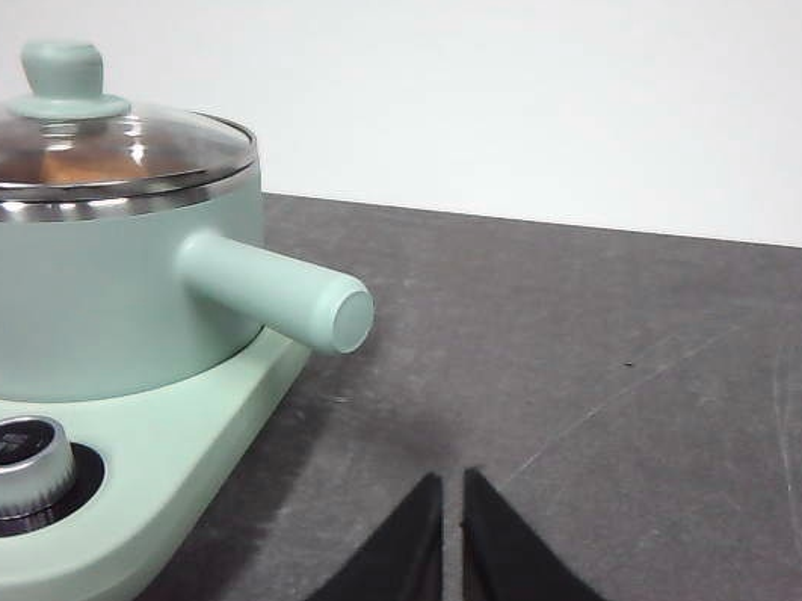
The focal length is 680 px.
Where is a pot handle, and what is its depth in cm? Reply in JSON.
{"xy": [314, 304], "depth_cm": 24.8}
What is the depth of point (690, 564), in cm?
30.5
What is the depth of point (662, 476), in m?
0.358
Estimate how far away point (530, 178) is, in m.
0.711
